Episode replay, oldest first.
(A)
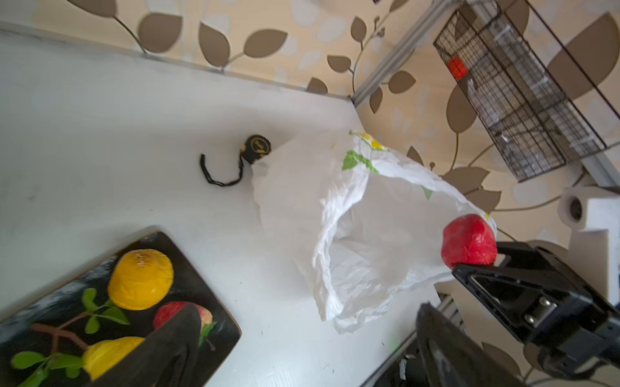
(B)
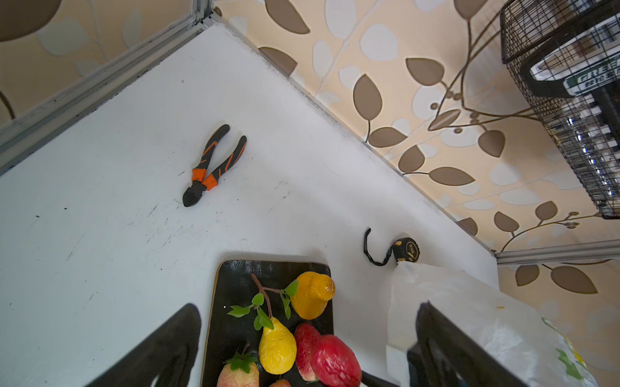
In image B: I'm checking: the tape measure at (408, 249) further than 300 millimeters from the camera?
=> yes
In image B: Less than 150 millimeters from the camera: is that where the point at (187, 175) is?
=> no
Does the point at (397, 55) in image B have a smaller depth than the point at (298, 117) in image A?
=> yes
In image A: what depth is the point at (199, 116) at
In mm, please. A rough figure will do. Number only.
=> 456
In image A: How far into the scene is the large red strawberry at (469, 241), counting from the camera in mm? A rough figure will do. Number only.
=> 199
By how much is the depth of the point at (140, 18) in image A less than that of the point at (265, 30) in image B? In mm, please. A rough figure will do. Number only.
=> 103
